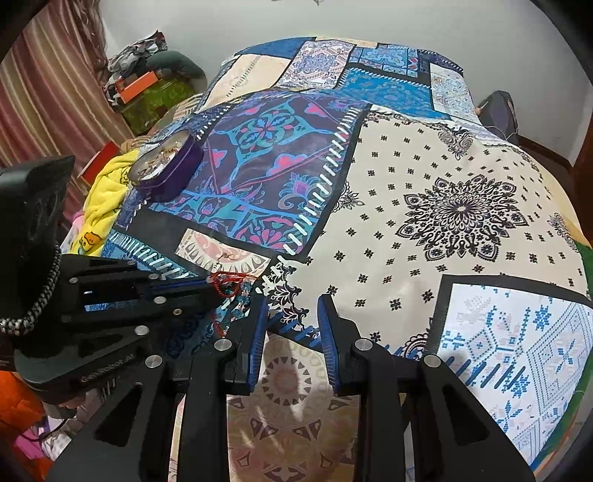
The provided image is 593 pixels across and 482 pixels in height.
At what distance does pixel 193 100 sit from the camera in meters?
0.900

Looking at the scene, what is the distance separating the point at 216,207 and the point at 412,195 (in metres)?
0.177

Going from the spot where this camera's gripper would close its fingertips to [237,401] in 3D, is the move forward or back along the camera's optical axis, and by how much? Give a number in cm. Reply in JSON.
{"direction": "back", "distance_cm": 2.2}

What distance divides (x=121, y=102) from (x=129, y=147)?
0.789 metres

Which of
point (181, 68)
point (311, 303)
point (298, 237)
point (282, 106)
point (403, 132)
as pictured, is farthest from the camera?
point (181, 68)

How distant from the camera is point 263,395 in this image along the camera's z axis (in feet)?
0.357

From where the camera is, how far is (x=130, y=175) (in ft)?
0.783

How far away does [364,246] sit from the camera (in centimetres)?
16.0

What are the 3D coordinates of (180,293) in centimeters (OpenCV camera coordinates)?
(-6.9, 3.1, 13.2)

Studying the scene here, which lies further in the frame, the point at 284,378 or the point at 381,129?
the point at 381,129

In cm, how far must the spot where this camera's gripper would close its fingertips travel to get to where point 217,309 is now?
5.6

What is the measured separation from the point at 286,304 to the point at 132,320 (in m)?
0.093

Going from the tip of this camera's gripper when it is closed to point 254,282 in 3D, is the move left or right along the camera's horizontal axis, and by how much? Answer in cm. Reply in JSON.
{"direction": "left", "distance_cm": 2.4}

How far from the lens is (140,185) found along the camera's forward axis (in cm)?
22.4

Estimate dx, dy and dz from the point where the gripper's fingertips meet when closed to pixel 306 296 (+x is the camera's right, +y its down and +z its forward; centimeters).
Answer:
(1.0, -0.4, 1.6)

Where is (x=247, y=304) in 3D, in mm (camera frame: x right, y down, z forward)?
(-27, 39, 145)

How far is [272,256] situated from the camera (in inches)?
6.45

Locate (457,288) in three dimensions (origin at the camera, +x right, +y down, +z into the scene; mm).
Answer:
(88, 23, 95)

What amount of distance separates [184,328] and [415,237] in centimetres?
17.6

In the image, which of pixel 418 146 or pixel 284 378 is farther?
pixel 418 146

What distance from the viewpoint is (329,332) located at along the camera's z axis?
3.44 inches

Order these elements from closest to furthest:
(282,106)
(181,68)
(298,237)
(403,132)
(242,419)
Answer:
(242,419) < (298,237) < (403,132) < (282,106) < (181,68)

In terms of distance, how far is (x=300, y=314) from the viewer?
13.9 cm

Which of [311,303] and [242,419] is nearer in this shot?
[242,419]

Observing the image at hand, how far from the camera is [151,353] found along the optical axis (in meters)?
0.092

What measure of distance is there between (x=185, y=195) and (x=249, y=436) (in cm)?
22.5

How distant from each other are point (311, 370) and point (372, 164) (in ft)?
0.587
